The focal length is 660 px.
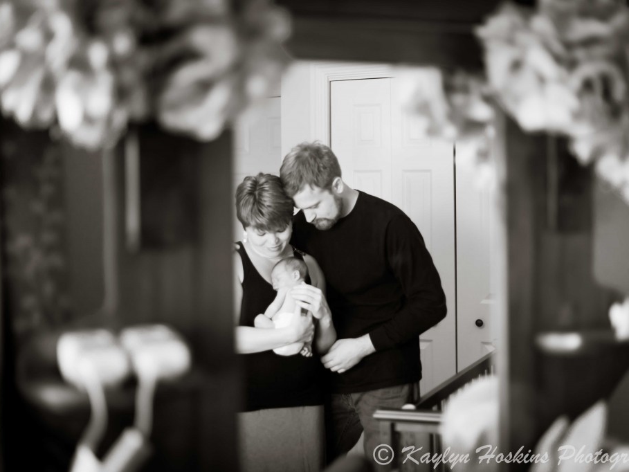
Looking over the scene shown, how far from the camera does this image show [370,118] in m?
2.98

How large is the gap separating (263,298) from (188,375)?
57.1 inches

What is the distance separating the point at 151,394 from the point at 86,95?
243mm

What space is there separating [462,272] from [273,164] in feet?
3.28

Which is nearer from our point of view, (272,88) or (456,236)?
(272,88)

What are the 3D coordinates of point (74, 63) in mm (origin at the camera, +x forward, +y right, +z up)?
(488, -177, 127)

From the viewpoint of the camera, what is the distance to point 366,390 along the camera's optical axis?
6.81 feet

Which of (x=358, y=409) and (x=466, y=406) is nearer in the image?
(x=466, y=406)

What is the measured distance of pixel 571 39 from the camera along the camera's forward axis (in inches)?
24.4

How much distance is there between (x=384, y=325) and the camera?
202 centimetres

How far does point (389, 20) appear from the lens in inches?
23.9

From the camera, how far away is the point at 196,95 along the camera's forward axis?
0.51 meters

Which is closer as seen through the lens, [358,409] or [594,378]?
[594,378]

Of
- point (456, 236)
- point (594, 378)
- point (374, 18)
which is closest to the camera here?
point (374, 18)

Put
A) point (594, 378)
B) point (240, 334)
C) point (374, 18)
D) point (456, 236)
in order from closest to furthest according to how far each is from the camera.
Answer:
point (374, 18) < point (594, 378) < point (240, 334) < point (456, 236)

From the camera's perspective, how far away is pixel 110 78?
492 millimetres

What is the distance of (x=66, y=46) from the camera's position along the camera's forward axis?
1.58ft

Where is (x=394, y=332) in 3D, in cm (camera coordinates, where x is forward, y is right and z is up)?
(201, 24, -29)

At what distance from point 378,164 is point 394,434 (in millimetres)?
1716

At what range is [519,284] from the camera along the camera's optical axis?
670mm

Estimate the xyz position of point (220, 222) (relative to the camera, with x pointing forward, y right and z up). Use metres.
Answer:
(0.56, -0.08, 0.01)

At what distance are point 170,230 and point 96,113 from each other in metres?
0.11

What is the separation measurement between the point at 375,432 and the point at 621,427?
133 cm
